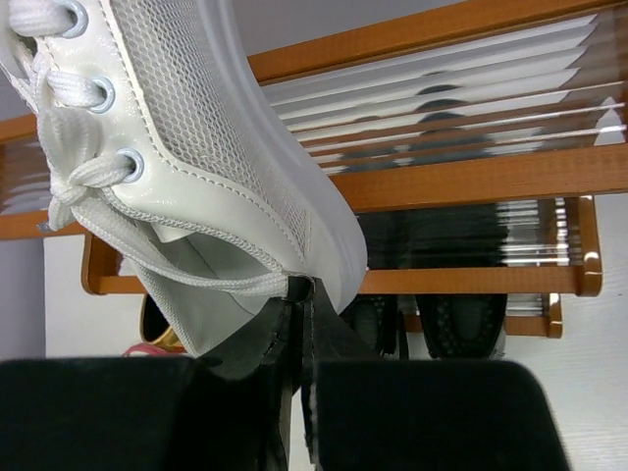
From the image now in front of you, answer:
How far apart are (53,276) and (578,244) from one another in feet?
2.631

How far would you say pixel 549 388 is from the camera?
398 millimetres

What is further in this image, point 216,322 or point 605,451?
point 605,451

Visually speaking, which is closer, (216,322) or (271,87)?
(216,322)

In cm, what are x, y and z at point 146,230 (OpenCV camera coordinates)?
(-5.6, -0.3, 12.8)

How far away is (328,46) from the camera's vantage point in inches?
8.55

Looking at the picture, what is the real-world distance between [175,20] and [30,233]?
254mm

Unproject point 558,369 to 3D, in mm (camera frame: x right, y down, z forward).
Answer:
(252, 136, 397)

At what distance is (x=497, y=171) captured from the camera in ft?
0.574

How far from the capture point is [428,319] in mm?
361

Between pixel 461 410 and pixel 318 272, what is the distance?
0.392 ft

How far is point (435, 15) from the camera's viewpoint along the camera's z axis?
0.197 meters

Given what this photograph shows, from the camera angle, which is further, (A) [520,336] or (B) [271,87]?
(A) [520,336]

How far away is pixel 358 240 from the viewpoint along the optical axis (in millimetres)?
178

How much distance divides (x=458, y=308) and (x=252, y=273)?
28.8cm

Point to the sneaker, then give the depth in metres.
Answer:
(195, 146), 0.116 metres

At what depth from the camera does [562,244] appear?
281mm

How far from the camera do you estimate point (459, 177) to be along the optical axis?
0.180 metres
